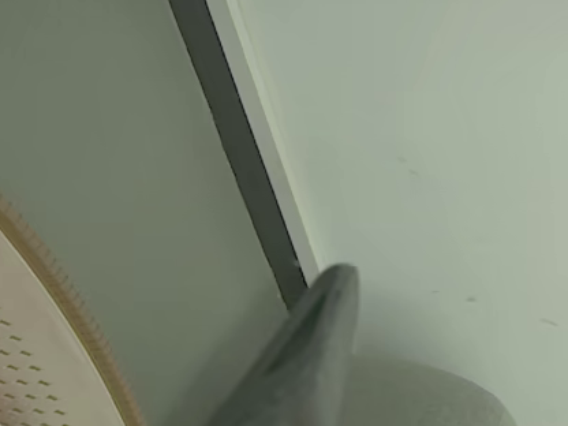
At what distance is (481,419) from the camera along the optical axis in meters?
0.70

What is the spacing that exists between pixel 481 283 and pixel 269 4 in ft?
1.16

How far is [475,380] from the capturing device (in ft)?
2.55

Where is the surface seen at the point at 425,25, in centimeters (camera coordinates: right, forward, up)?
(12.5, 59.4, 16.9)

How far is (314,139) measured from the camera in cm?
69.8

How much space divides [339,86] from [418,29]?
99mm

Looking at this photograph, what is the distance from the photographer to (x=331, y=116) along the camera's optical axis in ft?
2.22

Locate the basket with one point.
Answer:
(60, 358)

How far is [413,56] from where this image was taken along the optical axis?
0.61 m

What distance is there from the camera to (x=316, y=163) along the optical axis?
711mm

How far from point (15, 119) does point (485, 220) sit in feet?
1.38

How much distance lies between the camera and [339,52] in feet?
2.10

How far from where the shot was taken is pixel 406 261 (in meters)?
0.73

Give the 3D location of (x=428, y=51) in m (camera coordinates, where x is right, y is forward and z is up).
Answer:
(0.130, 0.604, 0.149)
